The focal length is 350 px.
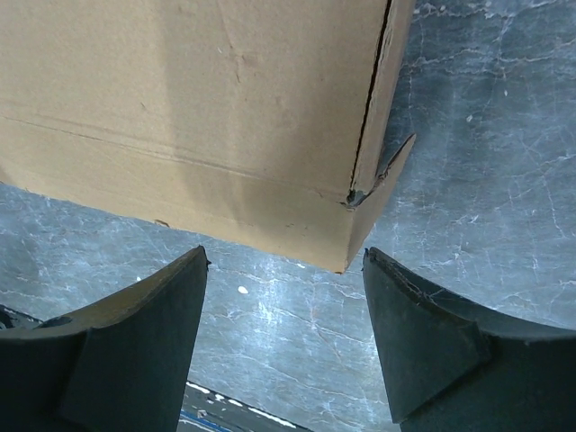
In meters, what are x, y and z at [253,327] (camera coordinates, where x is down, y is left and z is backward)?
(0.085, 0.027, -0.272)

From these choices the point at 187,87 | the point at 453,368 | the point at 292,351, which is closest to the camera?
the point at 453,368

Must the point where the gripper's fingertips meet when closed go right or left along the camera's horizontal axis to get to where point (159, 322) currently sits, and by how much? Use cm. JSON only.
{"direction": "left", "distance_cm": 3.3}

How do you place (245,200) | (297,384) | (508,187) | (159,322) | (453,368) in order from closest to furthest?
(453,368)
(159,322)
(245,200)
(508,187)
(297,384)

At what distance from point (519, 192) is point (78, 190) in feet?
0.693

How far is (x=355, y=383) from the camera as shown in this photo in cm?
26.6

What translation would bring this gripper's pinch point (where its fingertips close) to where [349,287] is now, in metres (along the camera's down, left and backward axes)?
(0.027, -0.041, -0.071)

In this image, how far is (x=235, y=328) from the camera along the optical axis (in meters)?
0.280

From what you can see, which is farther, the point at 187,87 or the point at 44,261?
the point at 44,261

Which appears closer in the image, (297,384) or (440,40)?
(440,40)

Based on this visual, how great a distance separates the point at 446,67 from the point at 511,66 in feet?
0.078

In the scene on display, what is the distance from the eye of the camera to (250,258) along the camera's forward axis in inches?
9.30

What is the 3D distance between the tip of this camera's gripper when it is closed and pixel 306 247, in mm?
11

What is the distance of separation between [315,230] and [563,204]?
115 mm

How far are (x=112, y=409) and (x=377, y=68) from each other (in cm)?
10.5

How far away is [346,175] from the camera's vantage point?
0.118m

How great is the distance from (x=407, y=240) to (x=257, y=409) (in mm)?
242

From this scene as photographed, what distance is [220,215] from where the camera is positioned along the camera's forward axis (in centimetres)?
15.0

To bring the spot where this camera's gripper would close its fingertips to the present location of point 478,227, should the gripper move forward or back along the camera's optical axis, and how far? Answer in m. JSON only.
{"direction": "forward", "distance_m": 0.025}

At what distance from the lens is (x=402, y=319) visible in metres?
0.099

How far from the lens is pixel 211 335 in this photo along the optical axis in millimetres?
296

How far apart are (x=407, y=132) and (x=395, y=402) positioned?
0.373ft

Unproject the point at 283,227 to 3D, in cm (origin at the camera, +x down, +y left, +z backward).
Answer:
(0.4, 0.2, -14.2)

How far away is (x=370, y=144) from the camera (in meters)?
0.115

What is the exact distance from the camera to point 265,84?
0.360ft

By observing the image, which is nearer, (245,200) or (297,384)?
(245,200)

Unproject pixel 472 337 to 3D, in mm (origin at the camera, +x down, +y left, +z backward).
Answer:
(22, -33, -63)
